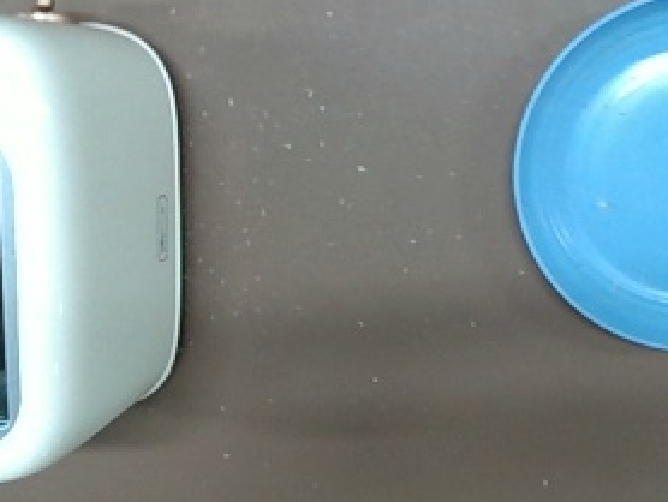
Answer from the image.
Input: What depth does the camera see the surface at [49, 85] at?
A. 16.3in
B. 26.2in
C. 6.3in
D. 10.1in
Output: A
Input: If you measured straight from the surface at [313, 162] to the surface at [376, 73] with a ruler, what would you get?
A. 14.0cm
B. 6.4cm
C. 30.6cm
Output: B
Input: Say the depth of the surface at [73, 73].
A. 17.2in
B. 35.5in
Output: A
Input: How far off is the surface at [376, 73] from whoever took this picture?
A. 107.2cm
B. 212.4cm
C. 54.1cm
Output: C
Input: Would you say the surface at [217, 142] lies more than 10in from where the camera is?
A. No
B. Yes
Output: B
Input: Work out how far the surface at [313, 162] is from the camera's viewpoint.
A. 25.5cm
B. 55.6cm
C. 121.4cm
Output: B
